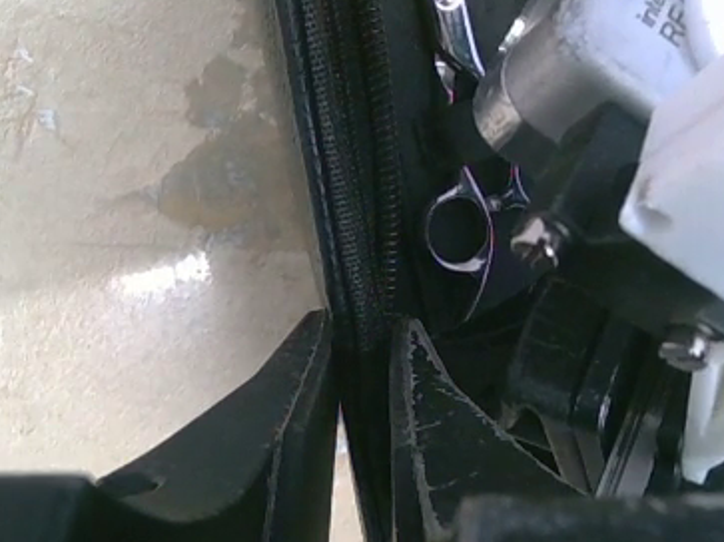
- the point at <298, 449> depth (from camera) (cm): 9
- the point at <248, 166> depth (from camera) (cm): 21
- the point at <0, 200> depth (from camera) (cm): 20
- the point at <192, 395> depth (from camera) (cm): 23
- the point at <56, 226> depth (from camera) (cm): 20
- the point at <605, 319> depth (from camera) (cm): 12
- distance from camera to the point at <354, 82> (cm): 14
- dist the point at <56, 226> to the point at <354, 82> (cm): 10
